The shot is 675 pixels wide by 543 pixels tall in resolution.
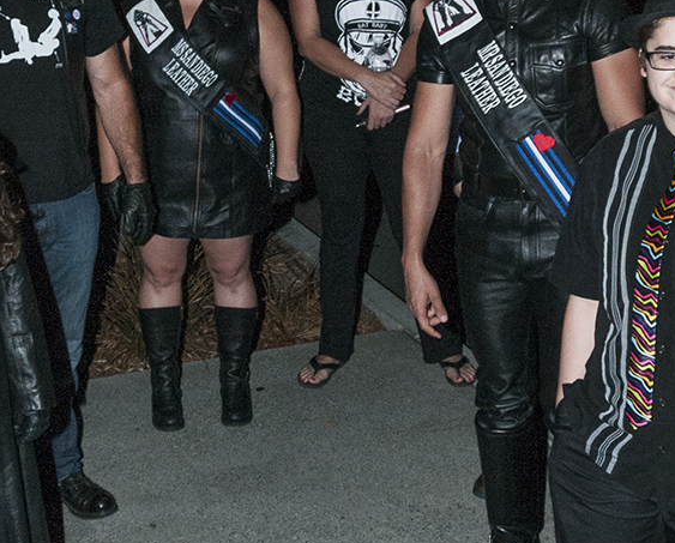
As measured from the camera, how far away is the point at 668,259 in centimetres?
299

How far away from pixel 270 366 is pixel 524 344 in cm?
216

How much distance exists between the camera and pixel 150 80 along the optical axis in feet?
17.3

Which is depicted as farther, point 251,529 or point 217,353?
point 217,353

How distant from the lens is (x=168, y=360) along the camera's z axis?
217 inches

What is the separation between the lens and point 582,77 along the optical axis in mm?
4141

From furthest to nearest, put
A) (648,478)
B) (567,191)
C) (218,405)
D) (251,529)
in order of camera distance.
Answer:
1. (218,405)
2. (251,529)
3. (567,191)
4. (648,478)

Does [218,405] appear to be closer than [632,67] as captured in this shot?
No

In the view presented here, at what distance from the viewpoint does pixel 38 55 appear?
460cm

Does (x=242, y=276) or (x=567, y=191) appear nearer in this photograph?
(x=567, y=191)

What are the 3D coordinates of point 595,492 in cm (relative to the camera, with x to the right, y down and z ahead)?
(60, 51, 315)

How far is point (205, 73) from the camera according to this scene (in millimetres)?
5240

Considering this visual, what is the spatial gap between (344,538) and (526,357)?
987mm

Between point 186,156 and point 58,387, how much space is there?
3.40 ft

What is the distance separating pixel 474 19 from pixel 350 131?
1743 mm

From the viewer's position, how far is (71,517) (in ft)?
16.1

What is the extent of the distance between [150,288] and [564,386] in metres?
2.53

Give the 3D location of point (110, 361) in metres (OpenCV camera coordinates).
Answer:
(-1.04, 0.41, 6.27)

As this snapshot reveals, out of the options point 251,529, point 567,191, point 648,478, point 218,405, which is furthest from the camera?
point 218,405

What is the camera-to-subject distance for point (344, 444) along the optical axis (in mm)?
5418

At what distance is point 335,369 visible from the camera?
19.8ft

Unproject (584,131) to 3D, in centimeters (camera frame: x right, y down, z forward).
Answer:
(76, -43, 419)

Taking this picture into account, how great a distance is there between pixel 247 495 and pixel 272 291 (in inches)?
79.8
